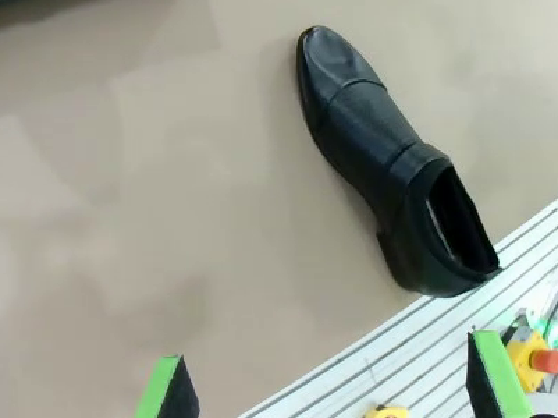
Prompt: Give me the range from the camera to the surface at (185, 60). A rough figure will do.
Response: 41 centimetres.

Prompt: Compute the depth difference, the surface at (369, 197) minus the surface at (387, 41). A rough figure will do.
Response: -7 centimetres.

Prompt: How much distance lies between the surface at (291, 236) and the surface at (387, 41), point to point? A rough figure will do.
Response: 23 centimetres.

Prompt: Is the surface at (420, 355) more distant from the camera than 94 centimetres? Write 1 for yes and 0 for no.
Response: 0

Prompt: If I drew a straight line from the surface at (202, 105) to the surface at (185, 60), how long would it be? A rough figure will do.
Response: 4 centimetres.

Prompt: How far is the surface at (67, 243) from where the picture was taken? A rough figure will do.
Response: 36 centimetres.

